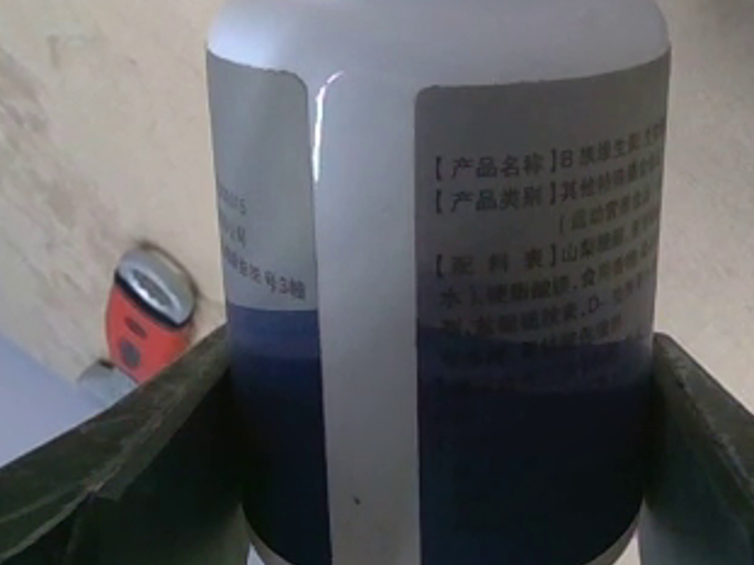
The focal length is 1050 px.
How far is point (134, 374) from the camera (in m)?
0.473
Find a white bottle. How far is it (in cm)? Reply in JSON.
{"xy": [435, 66], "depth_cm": 9.5}
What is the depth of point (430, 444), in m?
0.106
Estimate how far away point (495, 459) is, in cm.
10.7
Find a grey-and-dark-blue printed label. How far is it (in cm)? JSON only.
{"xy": [537, 149], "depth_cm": 9.8}
